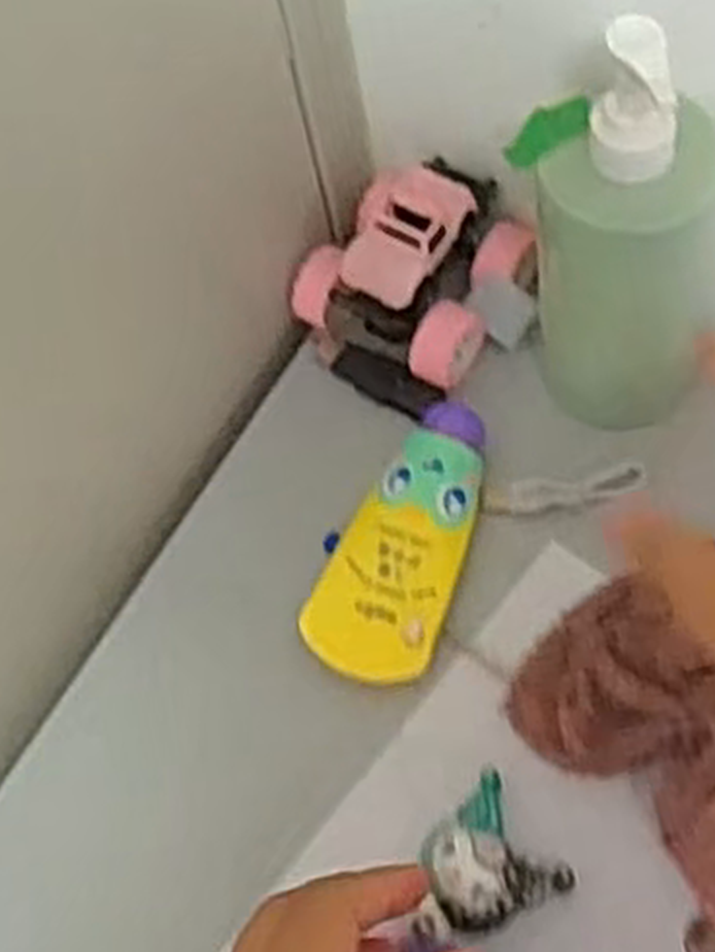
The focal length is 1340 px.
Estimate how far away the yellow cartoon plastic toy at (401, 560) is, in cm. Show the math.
Edges: (446, 400), (352, 681)
Actual size ~ 12.2 cm
Apparent size = sqrt((446 - 352)**2 + (681 - 400)**2) = 296 px
Depth = focal length * actual size / apparent size = 1340 * 12.2 / 296 = 55.2 cm
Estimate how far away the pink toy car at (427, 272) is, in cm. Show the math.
Edges: (315, 347), (499, 189)
Actual size ~ 10.8 cm
Apparent size = sqrt((499 - 315)**2 + (347 - 189)**2) = 243 px
Depth = focal length * actual size / apparent size = 1340 * 10.8 / 243 = 59.6 cm
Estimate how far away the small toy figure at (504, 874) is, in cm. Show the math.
Edges: (494, 768), (442, 936)
Actual size ~ 6.3 cm
Apparent size = sqrt((494 - 442)**2 + (936 - 768)**2) = 176 px
Depth = focal length * actual size / apparent size = 1340 * 6.3 / 176 = 48.0 cm
